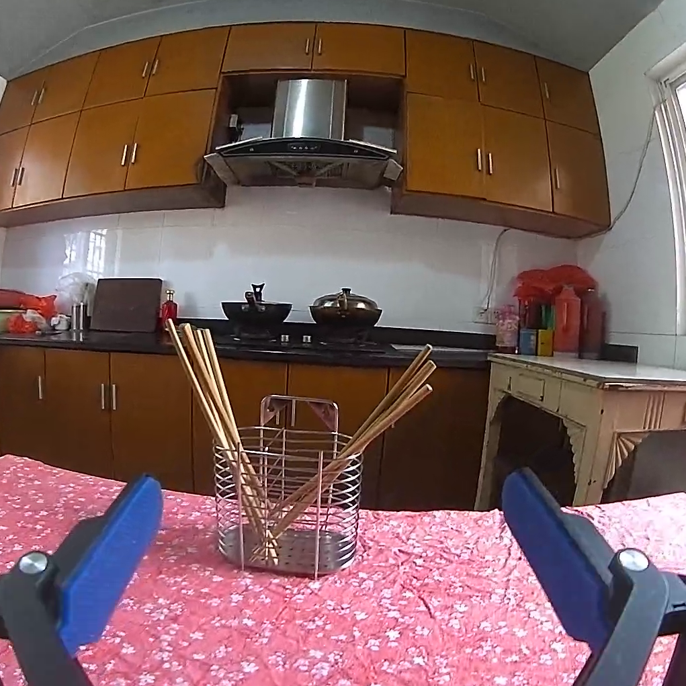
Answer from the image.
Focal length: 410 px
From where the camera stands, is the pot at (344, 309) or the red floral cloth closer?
red floral cloth

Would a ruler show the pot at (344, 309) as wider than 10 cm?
Yes

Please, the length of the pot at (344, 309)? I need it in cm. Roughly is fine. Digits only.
31

